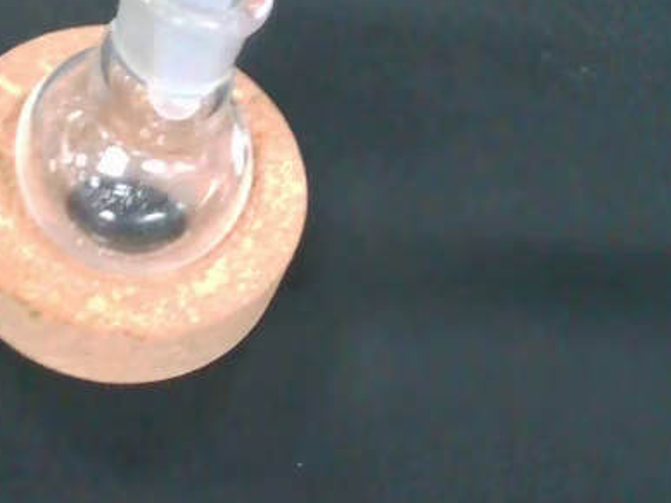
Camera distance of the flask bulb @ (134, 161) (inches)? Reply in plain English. Relative to the camera, the flask bulb @ (134, 161) sits at a depth of 8.3 in.
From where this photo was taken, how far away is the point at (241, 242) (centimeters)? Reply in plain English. Relative to the camera, the point at (241, 242) sits at a depth of 22.7 cm.
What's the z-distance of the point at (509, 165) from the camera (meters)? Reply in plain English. Seen from the camera, the point at (509, 165) lies at a depth of 0.296 m.
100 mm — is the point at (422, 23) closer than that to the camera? no
